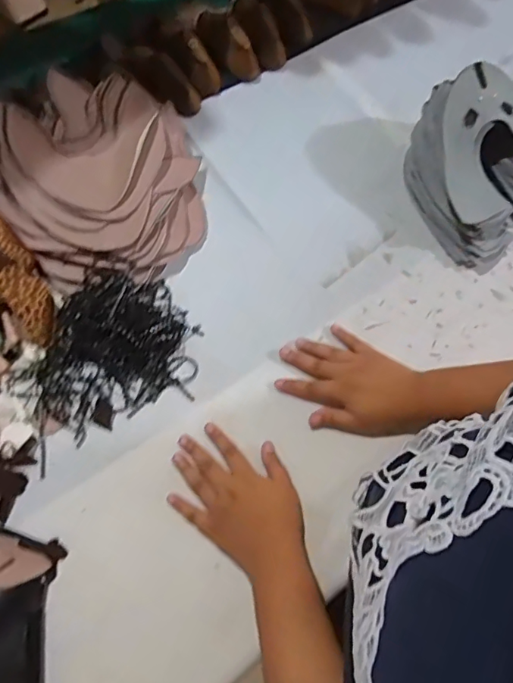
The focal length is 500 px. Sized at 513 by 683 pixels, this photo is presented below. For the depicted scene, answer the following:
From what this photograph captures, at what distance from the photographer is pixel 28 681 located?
438mm

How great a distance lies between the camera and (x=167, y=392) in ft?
1.77

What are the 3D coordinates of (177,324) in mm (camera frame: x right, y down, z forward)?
(-85, -19, 556)

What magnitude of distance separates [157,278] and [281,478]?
266 millimetres

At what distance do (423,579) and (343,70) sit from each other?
695mm

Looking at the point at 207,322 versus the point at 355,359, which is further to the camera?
the point at 207,322

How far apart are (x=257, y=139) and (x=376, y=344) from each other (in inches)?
12.79

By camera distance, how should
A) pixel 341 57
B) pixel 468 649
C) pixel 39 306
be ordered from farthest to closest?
pixel 341 57 > pixel 39 306 > pixel 468 649

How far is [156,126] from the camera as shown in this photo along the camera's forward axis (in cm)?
60.9

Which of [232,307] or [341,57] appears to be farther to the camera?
[341,57]

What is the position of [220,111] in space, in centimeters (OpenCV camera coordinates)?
(-4.8, -31.6, 68.2)

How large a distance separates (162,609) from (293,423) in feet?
0.70

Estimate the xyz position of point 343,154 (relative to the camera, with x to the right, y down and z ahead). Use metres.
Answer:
(0.115, -0.245, 0.634)

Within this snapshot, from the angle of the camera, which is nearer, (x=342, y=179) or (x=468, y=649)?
(x=468, y=649)

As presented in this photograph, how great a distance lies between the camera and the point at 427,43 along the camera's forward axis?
2.383 ft

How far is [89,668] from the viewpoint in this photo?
453 mm

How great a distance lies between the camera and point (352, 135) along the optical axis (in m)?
0.65

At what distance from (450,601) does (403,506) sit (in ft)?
0.32

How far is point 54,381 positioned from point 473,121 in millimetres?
540

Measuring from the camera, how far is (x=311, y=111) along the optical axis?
2.252ft

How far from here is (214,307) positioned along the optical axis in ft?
1.88

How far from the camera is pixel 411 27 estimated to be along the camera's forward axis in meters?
0.73

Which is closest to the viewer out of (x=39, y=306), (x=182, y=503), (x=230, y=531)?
(x=230, y=531)
